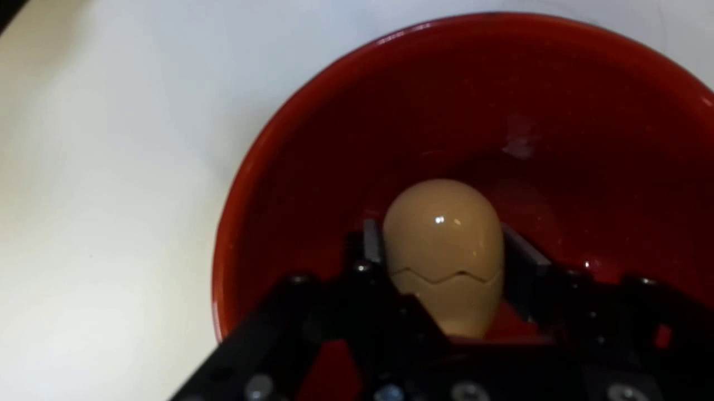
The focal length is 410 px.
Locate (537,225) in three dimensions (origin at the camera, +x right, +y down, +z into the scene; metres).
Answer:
(0.078, 0.010, 0.178)

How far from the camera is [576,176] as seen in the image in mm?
162

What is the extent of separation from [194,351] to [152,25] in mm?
155

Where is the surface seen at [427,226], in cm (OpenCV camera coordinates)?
(2.3, 0.9, 14.1)

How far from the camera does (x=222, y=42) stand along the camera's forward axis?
184 mm

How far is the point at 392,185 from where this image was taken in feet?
0.56

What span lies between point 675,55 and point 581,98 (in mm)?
70

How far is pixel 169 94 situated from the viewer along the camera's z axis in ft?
0.62

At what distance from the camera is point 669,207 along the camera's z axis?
143 millimetres

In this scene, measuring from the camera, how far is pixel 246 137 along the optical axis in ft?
0.62

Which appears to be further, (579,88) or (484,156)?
(484,156)

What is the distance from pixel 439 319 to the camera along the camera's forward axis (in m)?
0.14

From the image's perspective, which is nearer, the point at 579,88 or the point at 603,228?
the point at 579,88

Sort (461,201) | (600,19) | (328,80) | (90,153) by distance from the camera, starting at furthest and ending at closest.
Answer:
1. (90,153)
2. (600,19)
3. (461,201)
4. (328,80)

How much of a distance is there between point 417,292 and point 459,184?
0.139 ft

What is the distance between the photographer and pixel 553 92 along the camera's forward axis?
0.435 feet

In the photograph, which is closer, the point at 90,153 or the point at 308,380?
the point at 308,380

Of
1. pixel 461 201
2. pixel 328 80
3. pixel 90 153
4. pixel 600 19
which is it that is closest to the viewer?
pixel 328 80

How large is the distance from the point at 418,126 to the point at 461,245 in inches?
1.80

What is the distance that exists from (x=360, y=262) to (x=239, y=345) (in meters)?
0.05

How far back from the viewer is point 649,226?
0.15 metres

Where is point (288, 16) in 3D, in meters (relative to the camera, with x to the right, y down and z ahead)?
(-0.031, -0.081, 0.180)

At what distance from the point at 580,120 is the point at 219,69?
0.491 ft
